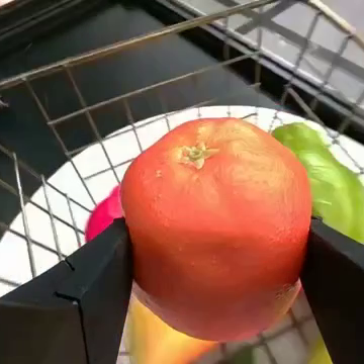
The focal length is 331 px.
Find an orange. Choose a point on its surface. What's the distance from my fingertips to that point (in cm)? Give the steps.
Where the fingertips would meet: pixel (224, 236), depth ≈ 10.9 cm
Orange: pixel (217, 235), depth ≈ 8.8 cm
Forward = object depth - fingertip depth = 8.8 - 10.9 = -2.1 cm
Right of the fingertips ≈ -0.4 cm
Down from the fingertips ≈ -0.4 cm
Total distance = sqrt(forward^2 + right^2 + down^2) = sqrt((-2.1)^2 + (-0.4)^2 + (-0.4)^2) = 2.2 cm
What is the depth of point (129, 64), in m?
0.384
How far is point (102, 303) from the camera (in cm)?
7.5
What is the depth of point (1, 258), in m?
0.261
